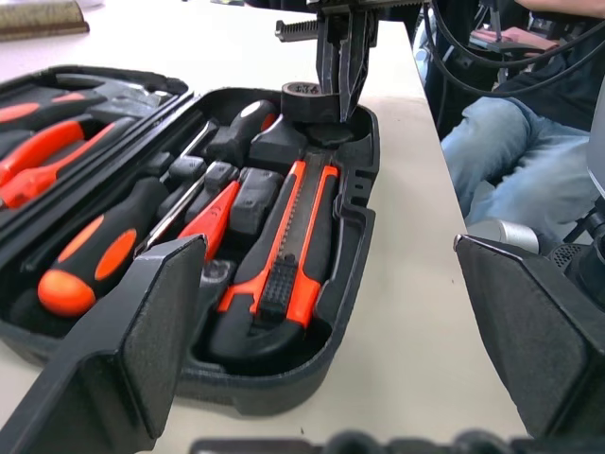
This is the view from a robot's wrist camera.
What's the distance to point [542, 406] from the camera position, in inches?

Maybe 2.6 inches.

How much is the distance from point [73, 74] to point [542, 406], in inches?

The distance is about 14.9 inches.

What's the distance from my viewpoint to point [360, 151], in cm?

24.3 centimeters from the camera.

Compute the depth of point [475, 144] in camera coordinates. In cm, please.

The depth is 88.5 centimeters.

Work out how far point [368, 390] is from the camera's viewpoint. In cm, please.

Somewhere near 14.3 centimeters.

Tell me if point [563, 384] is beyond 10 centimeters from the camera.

nope

